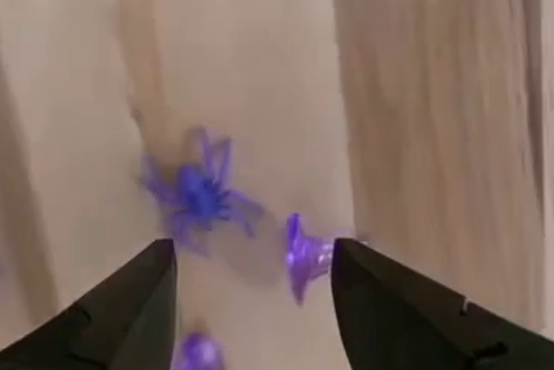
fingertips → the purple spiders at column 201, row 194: 0.03 meters.
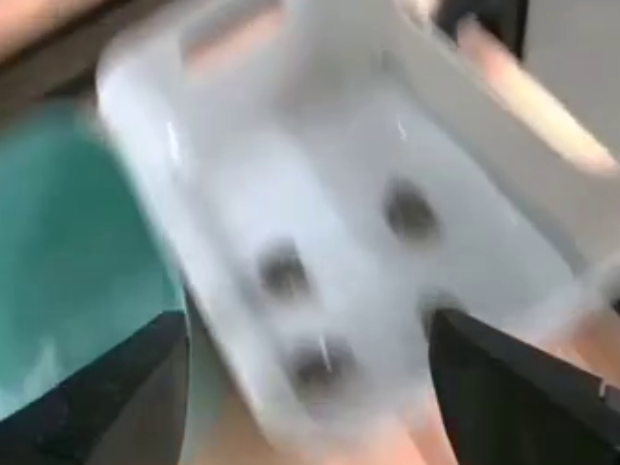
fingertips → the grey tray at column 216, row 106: 0.21 meters.
